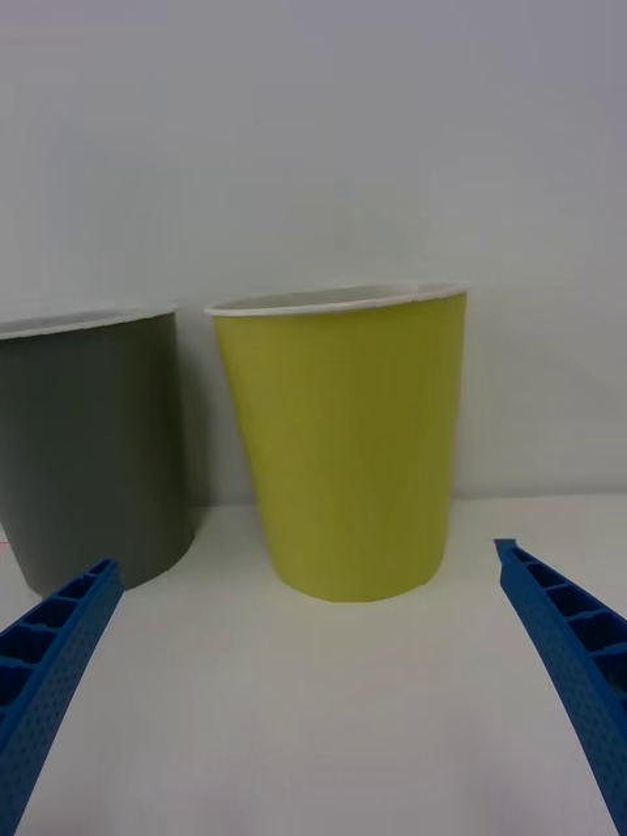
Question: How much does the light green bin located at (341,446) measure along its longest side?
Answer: 28.0 cm

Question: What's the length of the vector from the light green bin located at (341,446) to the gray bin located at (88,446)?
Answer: 19.5 cm

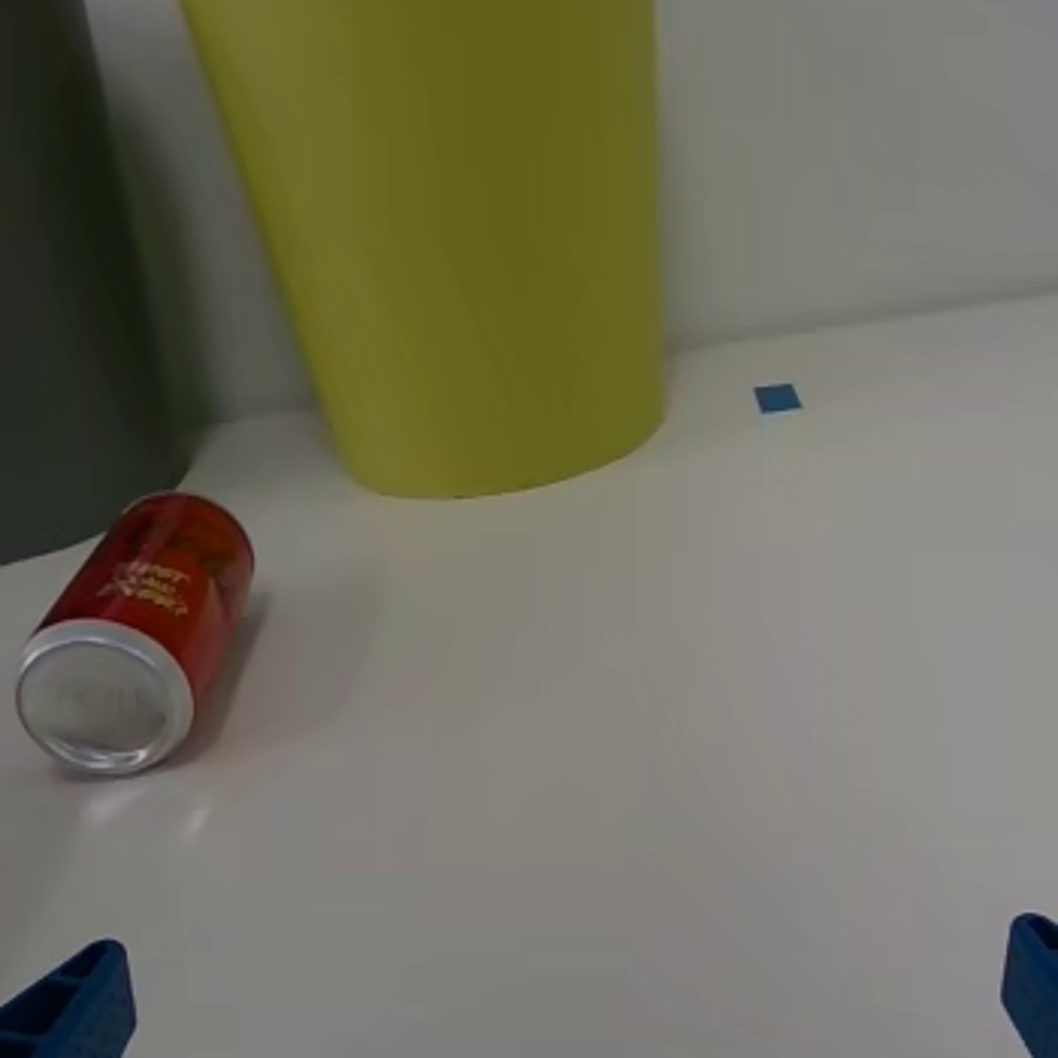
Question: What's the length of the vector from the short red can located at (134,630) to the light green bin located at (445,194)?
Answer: 21.1 cm

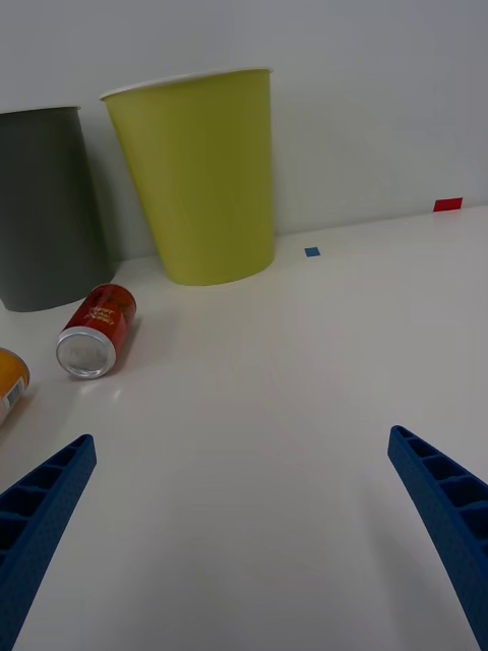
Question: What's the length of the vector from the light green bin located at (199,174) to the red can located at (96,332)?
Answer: 21.6 cm

